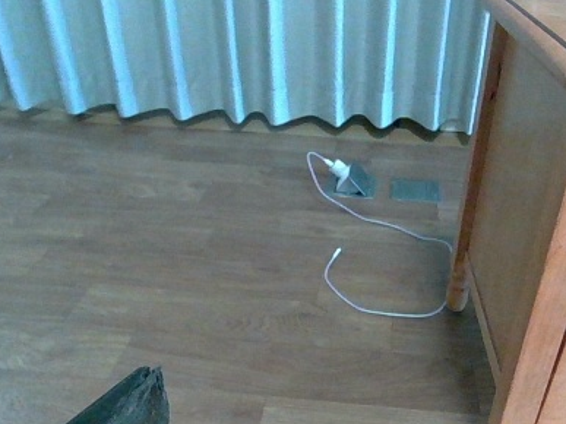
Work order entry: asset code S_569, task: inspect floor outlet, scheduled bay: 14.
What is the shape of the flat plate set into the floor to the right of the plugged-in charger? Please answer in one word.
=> Rectangular
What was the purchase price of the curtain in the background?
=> The price of the curtain cannot be determined from this photo.
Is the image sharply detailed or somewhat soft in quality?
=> The image is somewhat soft, with limited fine detail.
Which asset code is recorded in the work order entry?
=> Asset code S_569
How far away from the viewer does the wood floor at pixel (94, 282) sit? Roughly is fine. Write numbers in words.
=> one hundred seven centimetres
